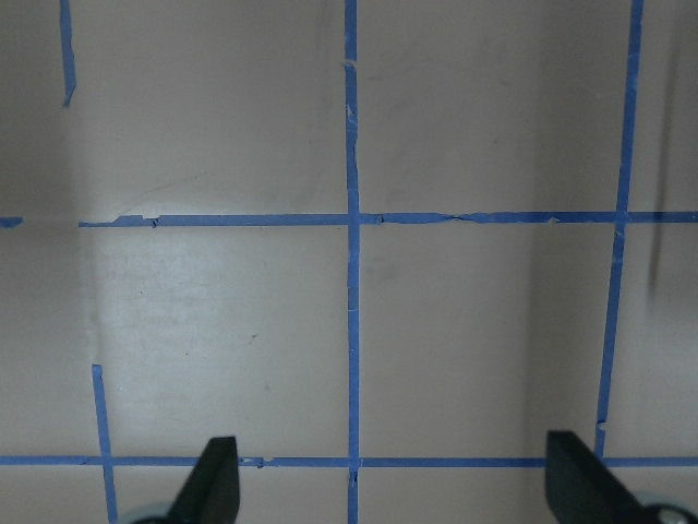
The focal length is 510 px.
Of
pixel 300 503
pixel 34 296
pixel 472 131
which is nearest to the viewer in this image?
pixel 472 131

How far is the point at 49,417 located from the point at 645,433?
22.90 inches

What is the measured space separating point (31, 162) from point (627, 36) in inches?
20.79

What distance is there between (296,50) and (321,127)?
66mm

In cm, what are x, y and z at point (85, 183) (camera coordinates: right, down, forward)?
(-23.8, -7.0, 45.5)

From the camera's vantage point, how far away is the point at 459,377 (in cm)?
48.2

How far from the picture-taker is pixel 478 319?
0.471m

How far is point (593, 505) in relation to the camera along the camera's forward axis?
11.6 cm

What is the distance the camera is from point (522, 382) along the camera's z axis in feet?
1.579

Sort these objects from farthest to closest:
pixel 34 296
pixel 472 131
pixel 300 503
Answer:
pixel 300 503, pixel 34 296, pixel 472 131

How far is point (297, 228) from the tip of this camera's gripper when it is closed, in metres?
0.317

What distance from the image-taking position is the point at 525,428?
19.29 inches

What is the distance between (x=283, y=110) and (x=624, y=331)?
37.0 cm

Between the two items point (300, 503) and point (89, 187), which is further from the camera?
point (300, 503)

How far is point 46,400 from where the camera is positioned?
49.5cm

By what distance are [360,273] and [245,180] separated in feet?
0.434

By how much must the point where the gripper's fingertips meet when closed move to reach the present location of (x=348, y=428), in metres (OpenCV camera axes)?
(-0.015, 0.104, 0.334)

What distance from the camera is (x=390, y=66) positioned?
0.431 m

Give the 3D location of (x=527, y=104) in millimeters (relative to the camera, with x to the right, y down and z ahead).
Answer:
(151, -135, 434)

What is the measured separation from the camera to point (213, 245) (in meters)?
0.463

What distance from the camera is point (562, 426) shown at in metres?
0.489

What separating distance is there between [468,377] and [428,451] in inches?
3.37

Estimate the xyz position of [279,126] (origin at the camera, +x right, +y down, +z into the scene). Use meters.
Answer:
(-0.062, -0.118, 0.442)

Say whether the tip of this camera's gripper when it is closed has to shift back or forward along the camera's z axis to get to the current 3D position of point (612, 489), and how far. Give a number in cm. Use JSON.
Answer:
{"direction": "back", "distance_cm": 4.8}

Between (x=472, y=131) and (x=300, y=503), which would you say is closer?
(x=472, y=131)

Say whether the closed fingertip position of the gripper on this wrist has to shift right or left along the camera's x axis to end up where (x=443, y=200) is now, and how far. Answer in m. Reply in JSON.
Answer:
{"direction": "right", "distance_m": 0.070}

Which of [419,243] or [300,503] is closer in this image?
[419,243]
